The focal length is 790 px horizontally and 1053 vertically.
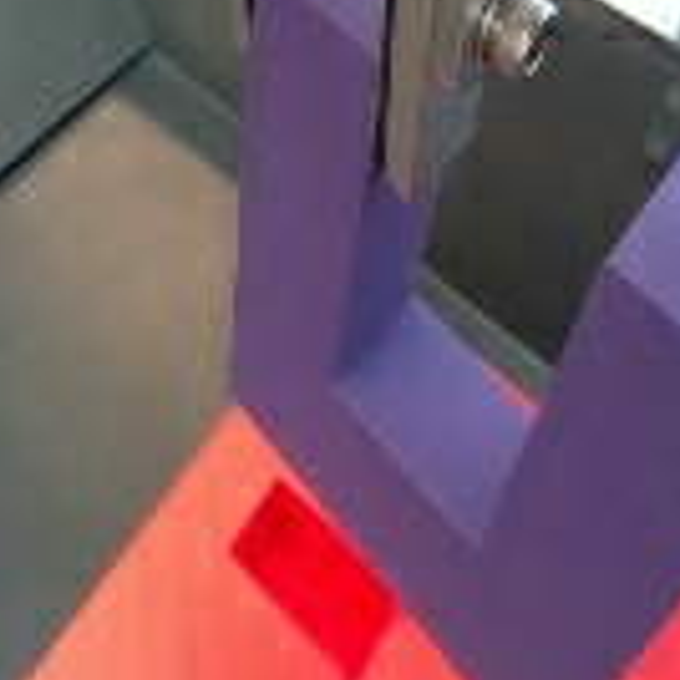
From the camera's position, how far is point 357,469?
7.19 inches

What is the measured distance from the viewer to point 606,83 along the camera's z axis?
1.251 feet

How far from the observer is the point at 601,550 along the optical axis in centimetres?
14.0

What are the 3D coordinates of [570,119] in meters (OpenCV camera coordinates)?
(0.116, -0.084, 0.398)

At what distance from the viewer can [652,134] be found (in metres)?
0.379

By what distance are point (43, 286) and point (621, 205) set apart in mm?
317

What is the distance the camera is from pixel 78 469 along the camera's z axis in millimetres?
401

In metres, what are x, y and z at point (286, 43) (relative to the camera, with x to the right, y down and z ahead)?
(-0.009, -0.040, 0.137)

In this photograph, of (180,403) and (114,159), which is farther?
(114,159)

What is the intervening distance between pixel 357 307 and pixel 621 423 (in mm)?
59

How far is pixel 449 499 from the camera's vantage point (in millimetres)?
169

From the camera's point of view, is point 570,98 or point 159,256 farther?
point 159,256

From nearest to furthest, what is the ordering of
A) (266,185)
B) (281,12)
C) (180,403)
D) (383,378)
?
1. (281,12)
2. (266,185)
3. (383,378)
4. (180,403)

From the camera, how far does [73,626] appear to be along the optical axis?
1.032 ft

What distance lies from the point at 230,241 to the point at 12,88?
159mm

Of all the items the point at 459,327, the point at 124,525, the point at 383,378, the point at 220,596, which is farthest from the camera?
the point at 459,327

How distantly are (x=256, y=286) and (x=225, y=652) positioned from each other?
17.2cm

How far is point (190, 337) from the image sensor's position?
44.2cm

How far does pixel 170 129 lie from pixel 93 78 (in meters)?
0.060

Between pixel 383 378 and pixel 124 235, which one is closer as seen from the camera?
pixel 383 378

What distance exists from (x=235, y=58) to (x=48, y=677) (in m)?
0.309

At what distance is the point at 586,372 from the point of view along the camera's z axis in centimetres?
12.6

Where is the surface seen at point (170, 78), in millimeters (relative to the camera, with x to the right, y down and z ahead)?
(-117, -135, 531)
